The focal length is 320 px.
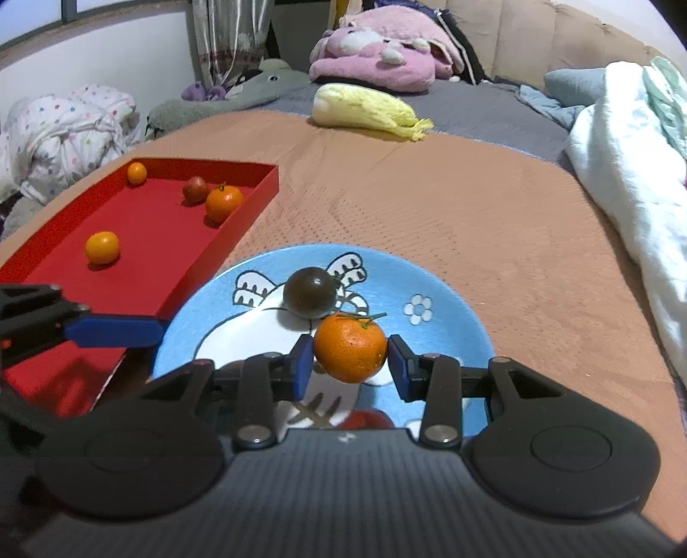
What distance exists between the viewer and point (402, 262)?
0.238m

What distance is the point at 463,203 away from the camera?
0.348 m

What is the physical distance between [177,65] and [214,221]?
151.8 cm

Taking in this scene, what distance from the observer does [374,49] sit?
76.5 centimetres

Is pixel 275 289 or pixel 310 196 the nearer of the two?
pixel 275 289

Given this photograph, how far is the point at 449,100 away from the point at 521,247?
0.696m

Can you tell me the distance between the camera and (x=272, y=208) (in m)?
0.337

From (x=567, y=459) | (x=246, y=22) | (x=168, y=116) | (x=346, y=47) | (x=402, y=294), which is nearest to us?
(x=567, y=459)

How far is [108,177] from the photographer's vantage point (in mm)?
333

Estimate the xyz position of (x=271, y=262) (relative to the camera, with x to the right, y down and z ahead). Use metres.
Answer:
(-0.058, -0.002, 0.239)

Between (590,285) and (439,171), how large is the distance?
242 mm

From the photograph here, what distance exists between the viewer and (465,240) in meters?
0.298

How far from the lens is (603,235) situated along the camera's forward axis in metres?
0.323

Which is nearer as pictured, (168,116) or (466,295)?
(466,295)

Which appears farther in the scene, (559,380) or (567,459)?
(559,380)

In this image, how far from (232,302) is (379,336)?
125mm

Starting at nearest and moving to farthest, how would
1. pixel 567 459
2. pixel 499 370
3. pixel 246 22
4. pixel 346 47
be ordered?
pixel 567 459, pixel 499 370, pixel 346 47, pixel 246 22

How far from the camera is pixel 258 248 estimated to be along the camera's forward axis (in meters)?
0.284

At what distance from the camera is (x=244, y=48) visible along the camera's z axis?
1241mm

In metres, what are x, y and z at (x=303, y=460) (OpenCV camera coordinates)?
(-0.008, 0.034, 0.047)

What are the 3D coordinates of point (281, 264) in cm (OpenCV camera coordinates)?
(-5.1, 0.0, 24.2)

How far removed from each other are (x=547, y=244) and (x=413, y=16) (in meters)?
1.230

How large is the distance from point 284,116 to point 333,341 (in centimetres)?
55.7
